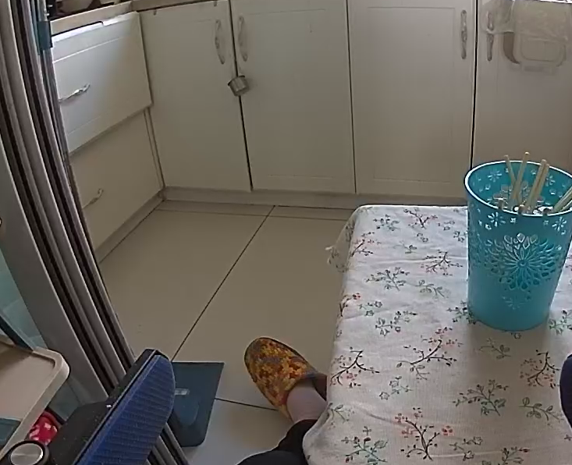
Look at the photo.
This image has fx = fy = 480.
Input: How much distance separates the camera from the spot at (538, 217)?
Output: I'd estimate 15.5 inches.
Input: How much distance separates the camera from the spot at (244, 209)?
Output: I'd estimate 67.3 inches.
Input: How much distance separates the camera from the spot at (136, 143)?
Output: I'd estimate 62.7 inches.
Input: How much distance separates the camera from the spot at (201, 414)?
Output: I'd estimate 37.0 inches.
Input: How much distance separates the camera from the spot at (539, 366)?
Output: I'd estimate 16.9 inches.
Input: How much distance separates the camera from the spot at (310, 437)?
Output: I'd estimate 16.1 inches.
